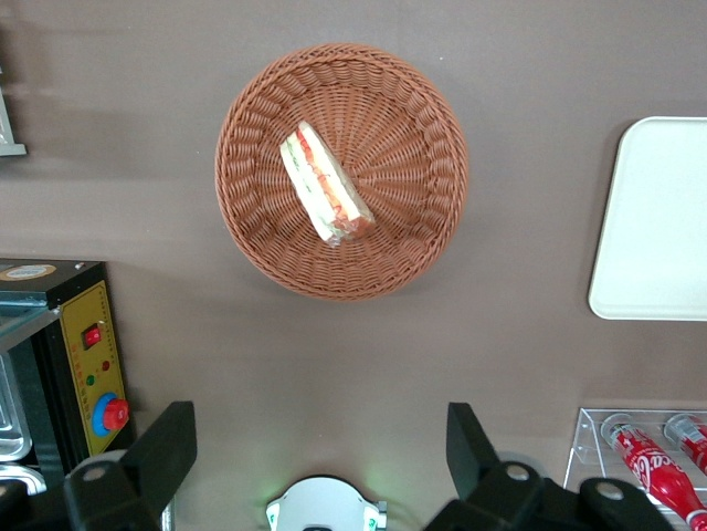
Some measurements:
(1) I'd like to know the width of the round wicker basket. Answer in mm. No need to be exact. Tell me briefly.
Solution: Edge to edge, the round wicker basket spans 288 millimetres.
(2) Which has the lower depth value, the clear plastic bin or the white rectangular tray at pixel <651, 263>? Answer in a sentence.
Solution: Depth-wise, of the clear plastic bin and the white rectangular tray at pixel <651, 263>, the nearer is the white rectangular tray.
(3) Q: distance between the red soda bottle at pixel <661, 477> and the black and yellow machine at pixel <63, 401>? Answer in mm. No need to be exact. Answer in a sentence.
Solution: The red soda bottle at pixel <661, 477> and the black and yellow machine at pixel <63, 401> are 752 millimetres apart.
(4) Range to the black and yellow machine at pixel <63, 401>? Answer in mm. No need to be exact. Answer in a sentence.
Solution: The estimated depth of the black and yellow machine at pixel <63, 401> from the camera is 517 millimetres.
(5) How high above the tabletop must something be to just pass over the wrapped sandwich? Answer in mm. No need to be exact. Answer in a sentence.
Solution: The top of the wrapped sandwich is 122 millimetres above the tabletop.
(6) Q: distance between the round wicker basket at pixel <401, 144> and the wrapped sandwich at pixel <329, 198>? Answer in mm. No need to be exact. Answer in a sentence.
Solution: From the round wicker basket at pixel <401, 144> to the wrapped sandwich at pixel <329, 198> it is 134 millimetres.
